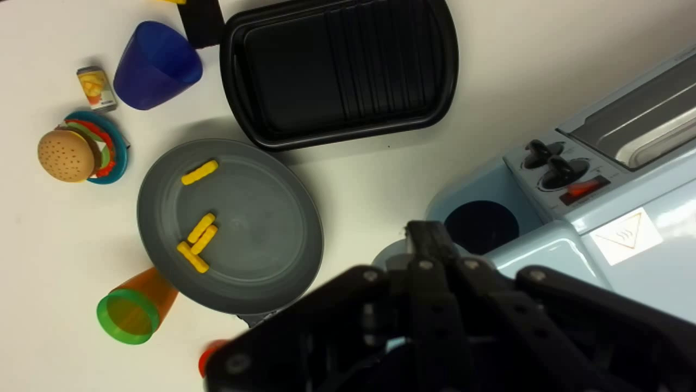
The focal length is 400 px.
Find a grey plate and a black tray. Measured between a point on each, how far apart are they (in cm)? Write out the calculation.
Grey plate: at (261, 218), depth ≈ 55.3 cm
Black tray: at (337, 71), depth ≈ 47.0 cm
Difference in the image plane ≈ 20.7 cm
Depth difference = 55.3 - 47.0 = 8.3 cm
Distance = sqrt(difference in the image plane^2 + depth difference^2) = sqrt(20.7^2 + 8.3^2) = 22.3 cm
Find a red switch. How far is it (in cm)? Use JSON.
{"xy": [583, 188], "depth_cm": 29.7}
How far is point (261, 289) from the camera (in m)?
0.584
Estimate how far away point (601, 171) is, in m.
0.304
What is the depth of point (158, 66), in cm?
46.5
